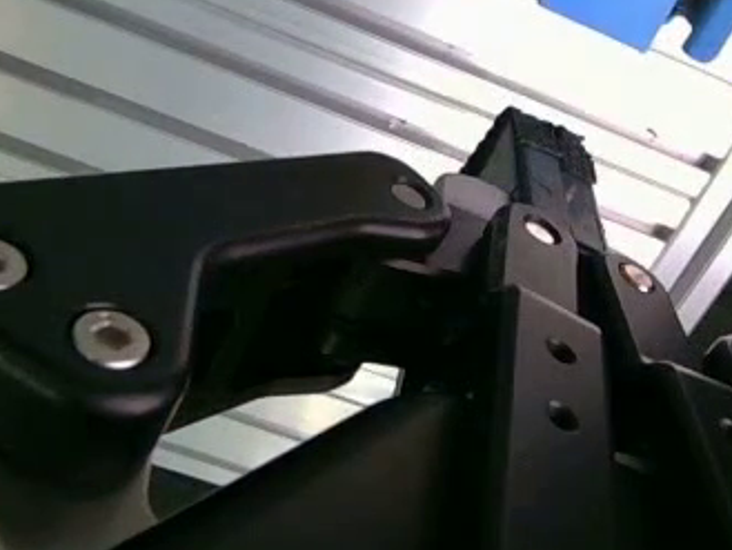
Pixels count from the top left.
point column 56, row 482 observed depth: 0.08 m.
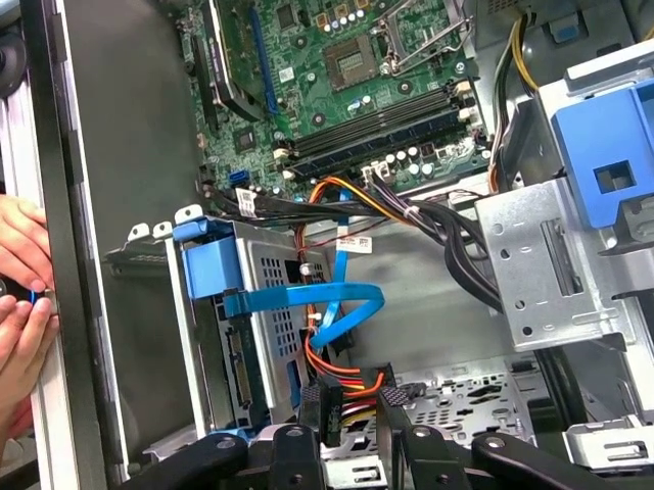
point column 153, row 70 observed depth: 0.34 m.
